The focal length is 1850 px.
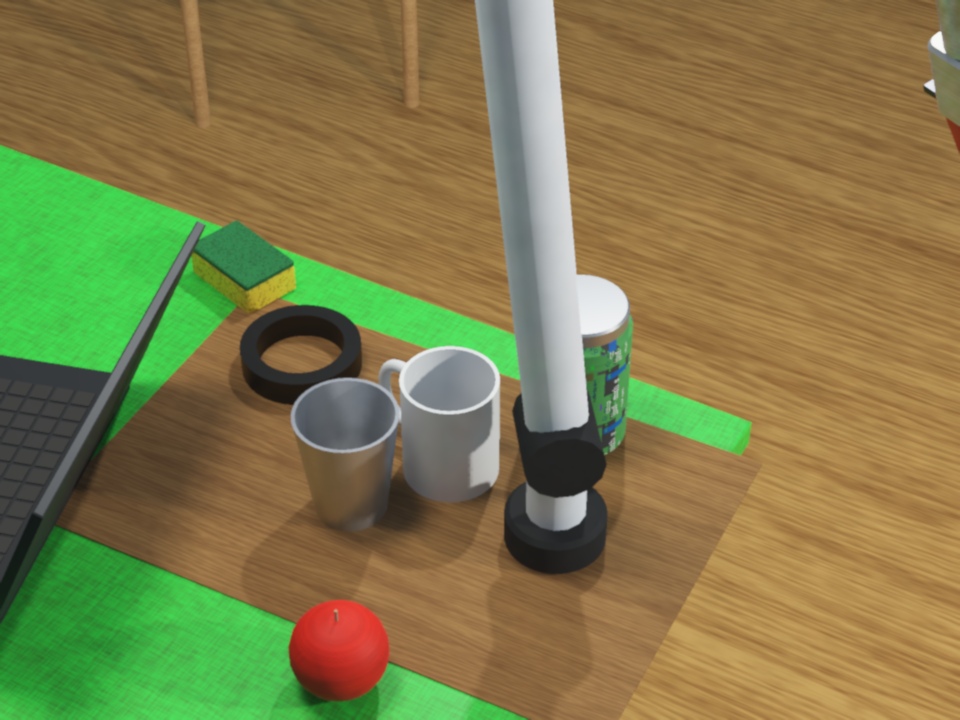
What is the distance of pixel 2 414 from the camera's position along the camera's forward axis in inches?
61.34

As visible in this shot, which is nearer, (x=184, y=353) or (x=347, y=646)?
(x=347, y=646)

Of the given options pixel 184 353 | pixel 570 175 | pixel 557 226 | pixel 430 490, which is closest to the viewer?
pixel 557 226

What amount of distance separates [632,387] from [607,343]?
0.158 metres

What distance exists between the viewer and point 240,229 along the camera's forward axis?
171.2 centimetres

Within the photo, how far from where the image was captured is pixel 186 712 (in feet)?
4.405

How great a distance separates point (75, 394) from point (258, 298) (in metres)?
0.190

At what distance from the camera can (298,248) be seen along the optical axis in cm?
307.6

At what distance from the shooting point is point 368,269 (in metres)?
3.034

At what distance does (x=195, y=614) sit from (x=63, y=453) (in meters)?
0.206

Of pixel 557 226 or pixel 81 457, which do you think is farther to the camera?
pixel 81 457

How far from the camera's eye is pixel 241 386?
1.601 m

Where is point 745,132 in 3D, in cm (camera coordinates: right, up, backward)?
(47.6, 40.8, -332.4)

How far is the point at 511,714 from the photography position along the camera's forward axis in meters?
1.341

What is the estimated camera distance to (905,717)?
2358mm

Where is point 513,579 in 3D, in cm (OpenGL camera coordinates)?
(2.6, -17.0, -143.6)

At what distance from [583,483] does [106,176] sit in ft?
6.646
